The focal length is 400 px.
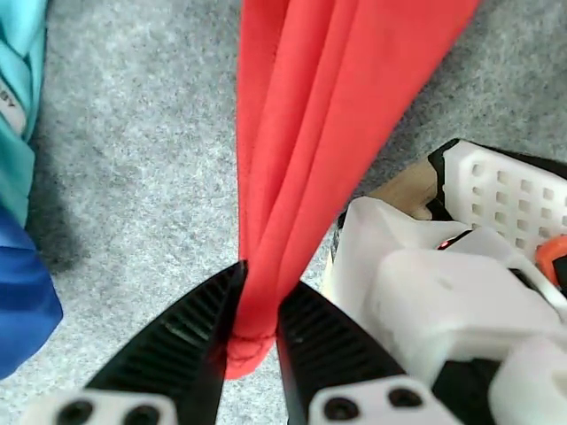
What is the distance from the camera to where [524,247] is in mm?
190

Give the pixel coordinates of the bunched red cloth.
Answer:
(283, 169)

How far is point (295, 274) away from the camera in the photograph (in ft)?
0.370

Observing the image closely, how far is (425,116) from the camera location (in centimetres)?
17.2

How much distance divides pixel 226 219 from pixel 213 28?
0.078 meters

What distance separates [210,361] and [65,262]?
0.429 ft

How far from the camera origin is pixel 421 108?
0.171 m

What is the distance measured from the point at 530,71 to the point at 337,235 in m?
0.105

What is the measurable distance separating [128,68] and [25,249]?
0.078 metres

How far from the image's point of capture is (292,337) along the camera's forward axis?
9.7cm

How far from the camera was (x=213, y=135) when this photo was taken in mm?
165

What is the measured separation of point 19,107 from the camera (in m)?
0.148

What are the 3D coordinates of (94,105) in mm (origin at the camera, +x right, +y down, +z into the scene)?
(-72, -41, 162)

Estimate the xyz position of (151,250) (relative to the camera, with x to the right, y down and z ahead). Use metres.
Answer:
(-0.057, 0.020, 0.188)

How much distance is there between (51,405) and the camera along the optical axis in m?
0.071

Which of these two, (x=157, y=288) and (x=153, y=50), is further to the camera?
(x=157, y=288)

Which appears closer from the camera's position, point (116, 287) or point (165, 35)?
point (165, 35)
